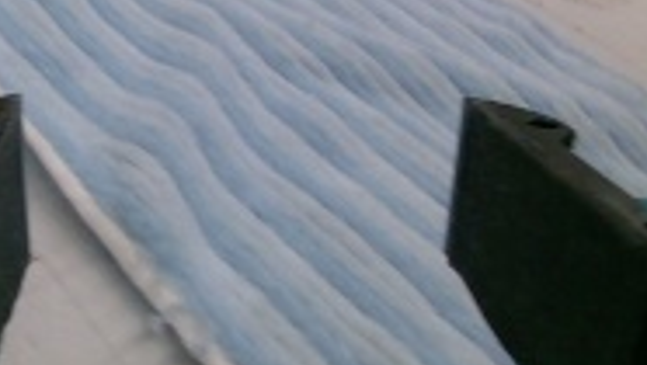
From this vantage point, how far off is the spot at (57,297)? Measure in inches. Just the number. Answer: 6.5
which is nearer, the spot at (582,130) or the spot at (99,1) Answer: spot at (99,1)
The spot at (88,192) closer than 3 inches to the lens? Return a boolean. Answer: false
The spot at (227,331) vs the spot at (332,57): is the first one farther from the camera? Return a boolean. Answer: false
